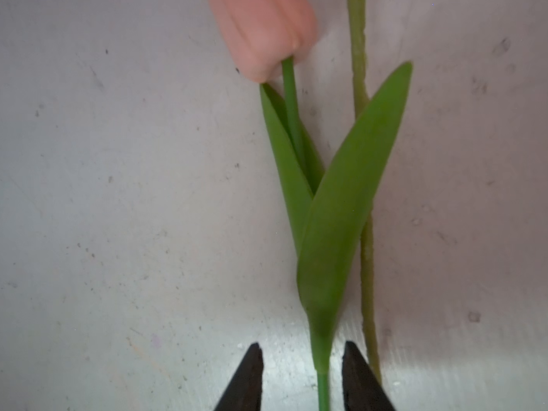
In this picture, how far from the camera is the spot at (418, 95)? Answer in a sentence. The distance from the camera to the spot at (418, 95) is 4 in.
Say how much deeper the spot at (142, 406) sits than the spot at (204, 53). Answer in a sentence. Depth-wise, the spot at (142, 406) exceeds the spot at (204, 53) by 1 in.
please estimate depth for the spot at (60, 158)
Answer in a sentence. The spot at (60, 158) has a depth from the camera of 7 in.
depth of the spot at (288, 403)
Answer in a sentence. From the viewpoint of this photo, the spot at (288, 403) is 5 in away.
the depth at the spot at (424, 49)? Answer in a sentence. The camera sees the spot at (424, 49) at a depth of 4 in.
Estimate the camera's range to the spot at (80, 99). Answer in a sentence. The distance from the camera to the spot at (80, 99) is 6 in.
